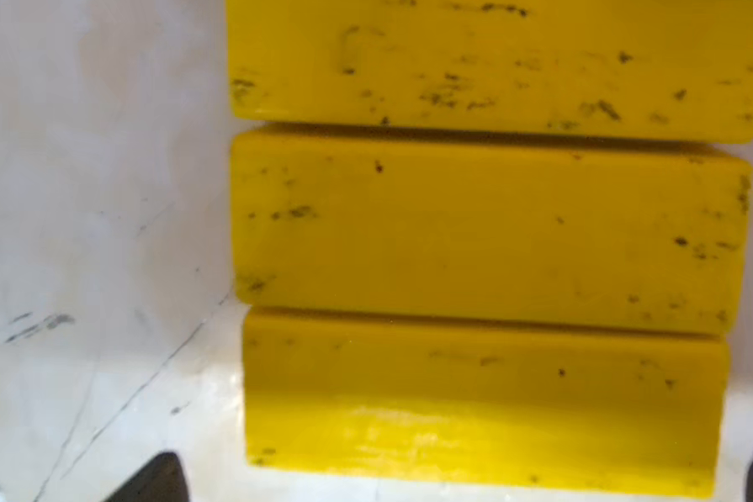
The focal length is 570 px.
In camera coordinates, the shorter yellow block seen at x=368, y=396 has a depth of 10 centimeters.
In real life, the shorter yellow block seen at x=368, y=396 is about 9 centimeters long.
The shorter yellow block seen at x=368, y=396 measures 3 centimeters across.
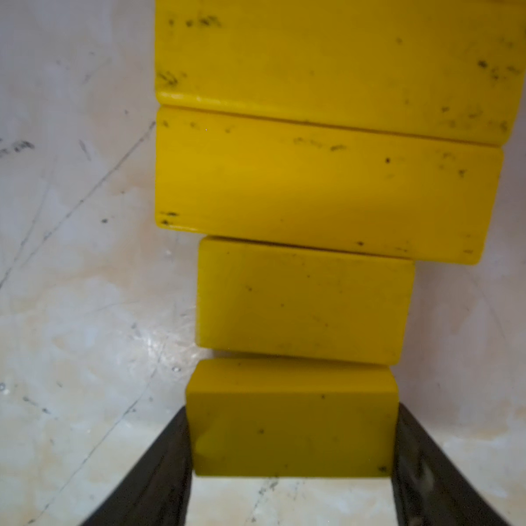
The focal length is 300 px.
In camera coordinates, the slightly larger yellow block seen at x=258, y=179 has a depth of 8 centimeters.
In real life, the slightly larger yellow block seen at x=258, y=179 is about 9 centimeters long.
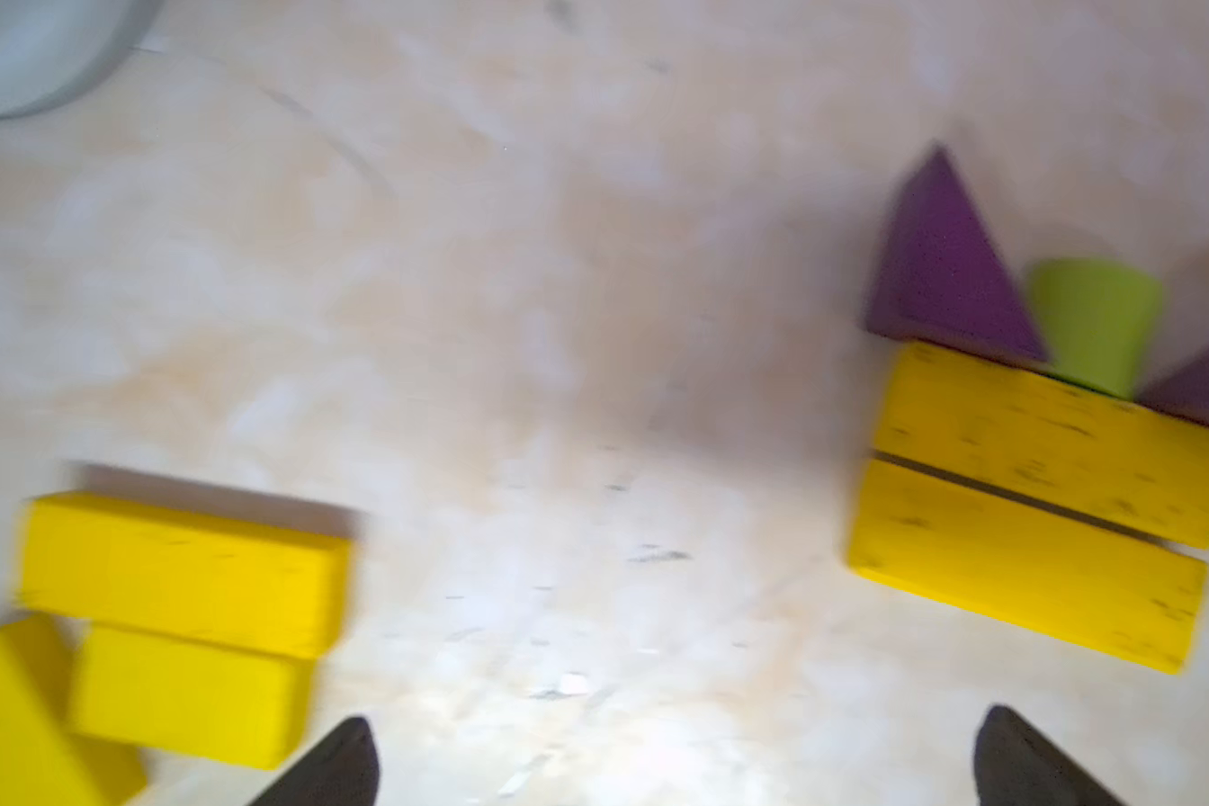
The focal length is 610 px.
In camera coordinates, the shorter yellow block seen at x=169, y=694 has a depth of 17 centimeters.
